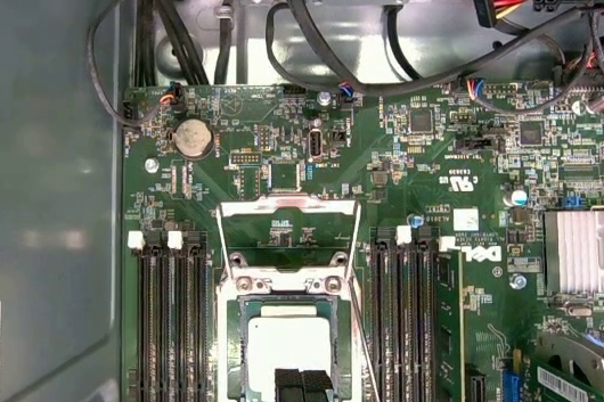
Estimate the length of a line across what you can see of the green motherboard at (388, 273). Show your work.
Real size ≈ 23.0 cm
Opposite edges: (121, 270), (555, 275)
Size in pixels = √((555 − 121)² + (275 − 270)²) = 434 px
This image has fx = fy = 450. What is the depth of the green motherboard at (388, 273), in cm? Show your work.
Distance = focal length × real size / size in pixels = 450 × 23.0 / 434 = 23.8 cm
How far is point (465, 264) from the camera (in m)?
0.238
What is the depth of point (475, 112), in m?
0.242
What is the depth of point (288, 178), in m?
0.244
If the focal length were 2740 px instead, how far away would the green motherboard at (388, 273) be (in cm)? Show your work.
Distance = focal length × real size / size in pixels = 2740 × 23.0 / 434 = 145.2 cm
